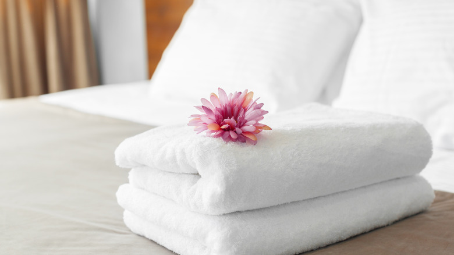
Prompt: Can you tell how far the pink flower at pixel (230, 117) is from the camera in inches?
Response: 33.8

Prompt: Let me check the distance from the pink flower at pixel (230, 117) to the folded white towel at pixel (276, 159). Measure in inches.
Response: 2.8

Prompt: What's the camera's distance to the folded white towel at pixel (276, 159) in inches?
Response: 32.8

